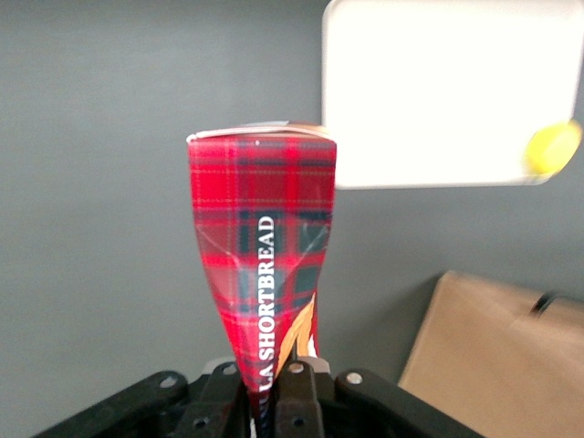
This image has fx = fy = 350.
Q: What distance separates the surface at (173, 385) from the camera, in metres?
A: Somewhere near 0.107 m.
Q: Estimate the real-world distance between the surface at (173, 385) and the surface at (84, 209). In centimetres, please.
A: Roughly 50.4 cm.
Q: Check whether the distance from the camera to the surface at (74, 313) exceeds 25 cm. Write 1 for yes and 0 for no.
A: 1
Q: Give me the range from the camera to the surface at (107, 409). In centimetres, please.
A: I'd say 9.7 cm.
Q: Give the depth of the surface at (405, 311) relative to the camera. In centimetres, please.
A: It's about 60.9 cm away.
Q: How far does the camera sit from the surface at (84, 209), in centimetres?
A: I'd say 52.3 cm.
